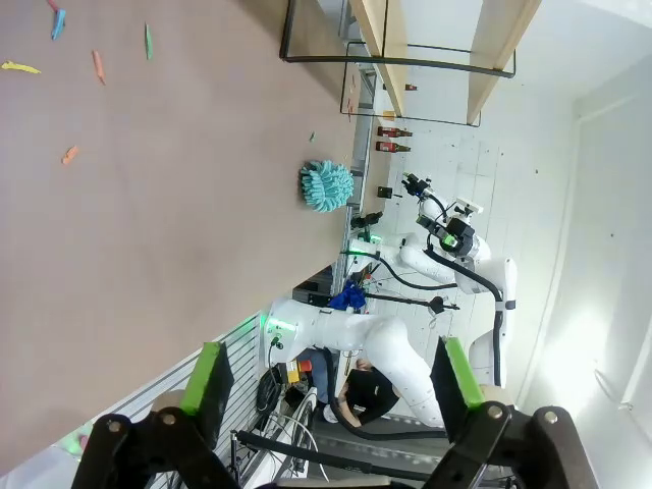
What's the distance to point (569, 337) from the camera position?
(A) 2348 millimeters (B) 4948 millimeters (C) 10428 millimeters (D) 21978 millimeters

A

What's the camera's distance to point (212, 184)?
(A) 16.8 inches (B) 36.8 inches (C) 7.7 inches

A

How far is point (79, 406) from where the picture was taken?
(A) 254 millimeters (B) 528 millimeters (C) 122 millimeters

A

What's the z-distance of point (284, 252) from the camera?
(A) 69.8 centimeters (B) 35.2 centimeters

A

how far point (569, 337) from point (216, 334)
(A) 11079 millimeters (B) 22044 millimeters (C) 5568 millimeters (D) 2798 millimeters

D

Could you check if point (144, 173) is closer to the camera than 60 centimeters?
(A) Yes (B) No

A

